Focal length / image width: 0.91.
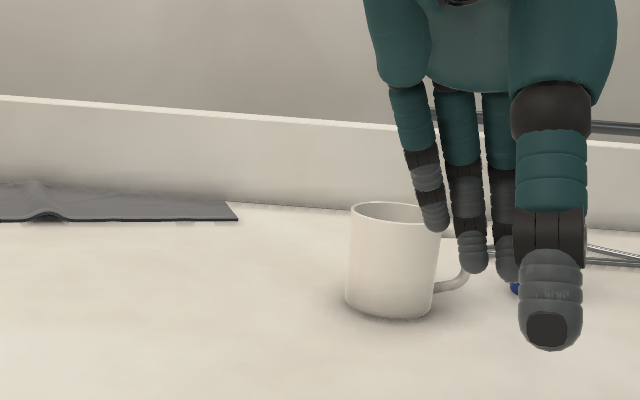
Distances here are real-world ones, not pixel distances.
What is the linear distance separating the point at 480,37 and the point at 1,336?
43.4 cm

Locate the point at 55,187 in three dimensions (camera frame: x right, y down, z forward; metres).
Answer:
(-0.435, -0.021, 0.967)

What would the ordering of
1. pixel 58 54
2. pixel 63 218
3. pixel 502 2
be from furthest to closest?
pixel 58 54, pixel 63 218, pixel 502 2

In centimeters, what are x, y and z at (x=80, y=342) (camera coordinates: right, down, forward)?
(-18.9, 11.3, 46.4)

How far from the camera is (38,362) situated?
0.43m

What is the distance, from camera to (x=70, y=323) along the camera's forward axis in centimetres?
49.5

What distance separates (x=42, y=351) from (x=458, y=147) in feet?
1.18

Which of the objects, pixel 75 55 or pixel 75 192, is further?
pixel 75 55

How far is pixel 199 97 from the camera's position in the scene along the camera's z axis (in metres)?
1.37

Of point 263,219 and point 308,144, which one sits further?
point 308,144

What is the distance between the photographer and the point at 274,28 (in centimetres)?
133.4

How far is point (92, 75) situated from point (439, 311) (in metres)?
1.08

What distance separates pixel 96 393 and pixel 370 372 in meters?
0.20

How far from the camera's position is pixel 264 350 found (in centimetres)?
47.5

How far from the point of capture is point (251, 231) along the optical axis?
2.670 ft

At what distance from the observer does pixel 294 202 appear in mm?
979

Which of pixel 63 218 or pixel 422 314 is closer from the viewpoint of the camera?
pixel 422 314

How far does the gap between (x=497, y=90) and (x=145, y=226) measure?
648 mm

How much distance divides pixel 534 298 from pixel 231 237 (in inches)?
25.72

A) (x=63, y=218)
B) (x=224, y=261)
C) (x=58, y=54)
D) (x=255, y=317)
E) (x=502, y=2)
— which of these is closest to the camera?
(x=502, y=2)

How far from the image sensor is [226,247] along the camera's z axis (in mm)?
734

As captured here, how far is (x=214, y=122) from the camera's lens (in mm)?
951

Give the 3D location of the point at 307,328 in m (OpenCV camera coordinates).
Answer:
(-0.011, 0.114, 0.522)
